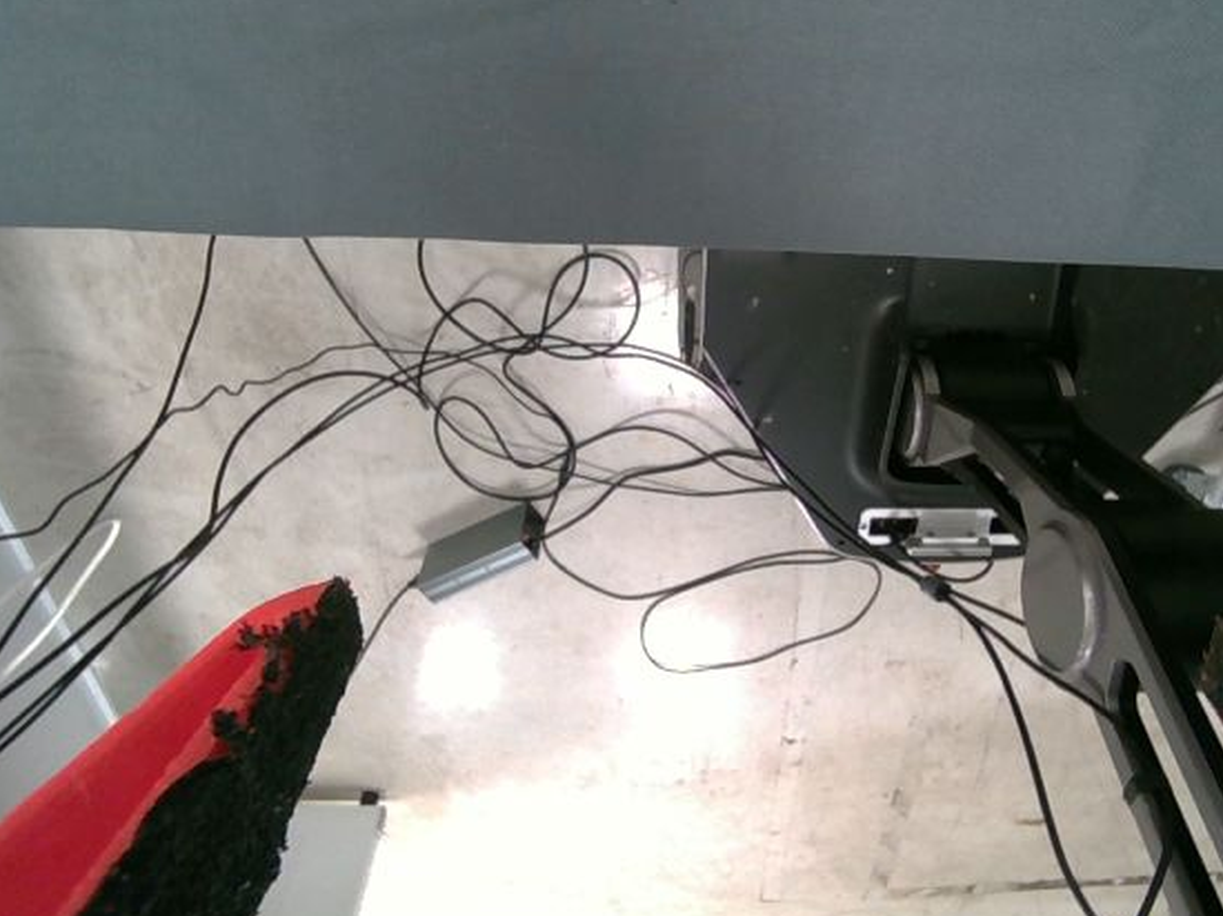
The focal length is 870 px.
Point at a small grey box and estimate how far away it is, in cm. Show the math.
Location: (496, 545)
Endpoints: (418, 577), (540, 525)
Size in pixels = √((540 - 418)² + (577 - 525)²) = 133 px
Actual size ≈ 21.7 cm
Distance = focal length × actual size / size in pixels = 870 × 21.7 / 133 = 141.9 cm
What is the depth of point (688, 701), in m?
1.786
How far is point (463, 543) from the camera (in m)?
1.425
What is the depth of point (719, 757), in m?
1.913
